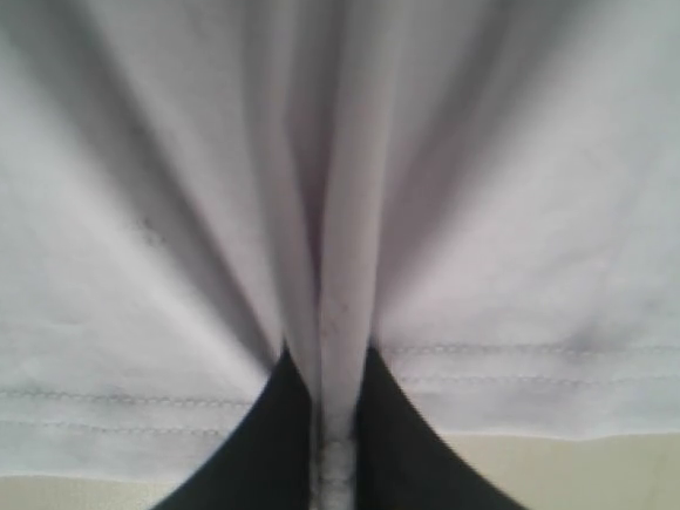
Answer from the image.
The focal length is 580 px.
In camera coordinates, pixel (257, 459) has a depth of 7.8 cm.
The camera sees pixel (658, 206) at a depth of 12.1 cm.
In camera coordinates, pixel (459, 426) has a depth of 13.3 cm.
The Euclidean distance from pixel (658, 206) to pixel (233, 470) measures 9.9 cm.
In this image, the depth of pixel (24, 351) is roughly 12.6 cm.
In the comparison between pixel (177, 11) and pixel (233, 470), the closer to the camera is pixel (233, 470).
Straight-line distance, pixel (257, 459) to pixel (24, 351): 7.5 cm.
